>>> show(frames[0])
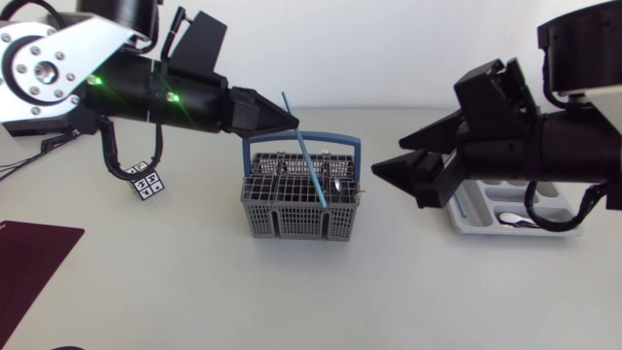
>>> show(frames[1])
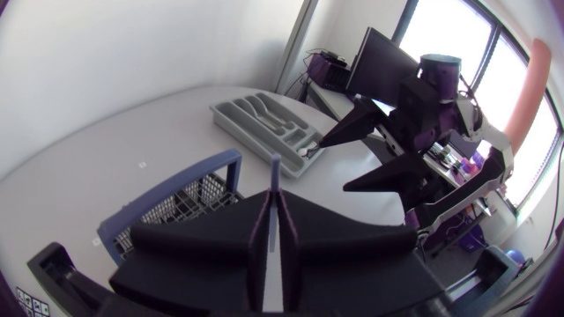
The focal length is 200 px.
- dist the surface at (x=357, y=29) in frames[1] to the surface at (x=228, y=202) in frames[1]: 224.8 cm.
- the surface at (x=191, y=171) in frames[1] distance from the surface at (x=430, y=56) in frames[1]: 32.1 cm.
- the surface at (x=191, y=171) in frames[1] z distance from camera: 20.5 cm.
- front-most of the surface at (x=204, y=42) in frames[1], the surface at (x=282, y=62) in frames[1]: The surface at (x=204, y=42) in frames[1].
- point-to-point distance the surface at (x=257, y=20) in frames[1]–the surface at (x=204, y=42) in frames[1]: 35.5 cm.
